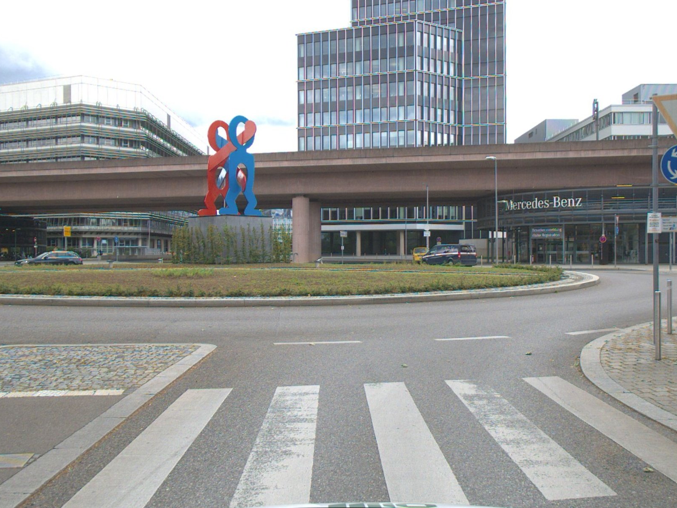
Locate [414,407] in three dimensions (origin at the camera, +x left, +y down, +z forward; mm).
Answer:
(-739, 1428, 6661)

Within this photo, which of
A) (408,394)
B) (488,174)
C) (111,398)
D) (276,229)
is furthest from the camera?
(488,174)

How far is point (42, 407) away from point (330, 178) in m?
72.9

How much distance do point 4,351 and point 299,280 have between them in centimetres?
1310

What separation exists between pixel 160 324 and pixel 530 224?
2442 inches

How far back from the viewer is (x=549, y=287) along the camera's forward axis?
23.3 m

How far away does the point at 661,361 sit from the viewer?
9017 mm

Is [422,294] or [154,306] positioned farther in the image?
[422,294]

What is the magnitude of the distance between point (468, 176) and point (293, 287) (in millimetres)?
56055

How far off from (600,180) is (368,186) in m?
24.8

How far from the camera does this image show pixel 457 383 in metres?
7.94

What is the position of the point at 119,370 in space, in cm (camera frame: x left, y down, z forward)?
(274, 139, 857)

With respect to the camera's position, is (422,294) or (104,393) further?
(422,294)

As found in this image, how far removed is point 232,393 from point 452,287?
16.0 metres

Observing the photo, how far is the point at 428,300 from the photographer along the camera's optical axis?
65.8 feet

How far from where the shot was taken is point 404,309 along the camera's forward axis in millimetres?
17813

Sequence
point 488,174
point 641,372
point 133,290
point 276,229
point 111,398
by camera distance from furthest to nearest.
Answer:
point 488,174 → point 276,229 → point 133,290 → point 641,372 → point 111,398

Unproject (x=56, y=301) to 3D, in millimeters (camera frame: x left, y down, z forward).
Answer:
(7407, 1188, 18038)

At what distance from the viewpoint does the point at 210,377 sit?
8.26 meters

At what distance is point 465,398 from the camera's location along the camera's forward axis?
7087mm

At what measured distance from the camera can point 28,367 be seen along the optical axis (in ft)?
29.2

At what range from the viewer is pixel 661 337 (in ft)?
36.6

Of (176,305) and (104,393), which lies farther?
(176,305)
